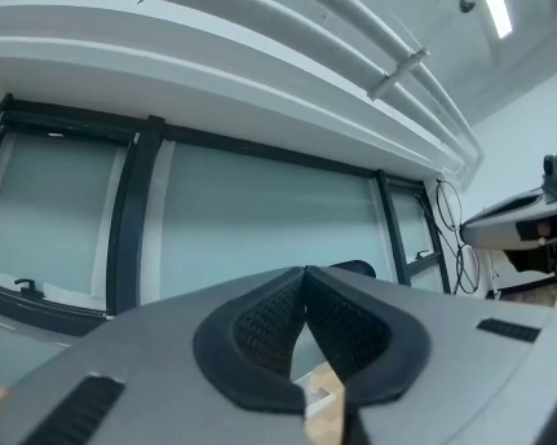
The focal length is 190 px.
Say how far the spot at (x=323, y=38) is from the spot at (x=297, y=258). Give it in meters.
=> 1.102 meters
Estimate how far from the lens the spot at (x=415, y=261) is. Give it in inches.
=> 58.4 inches
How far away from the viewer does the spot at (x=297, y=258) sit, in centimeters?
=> 108.6 centimeters
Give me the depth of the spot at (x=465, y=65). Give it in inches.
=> 55.7 inches
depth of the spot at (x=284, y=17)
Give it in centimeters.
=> 49.4 centimeters
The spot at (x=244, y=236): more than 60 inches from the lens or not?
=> no
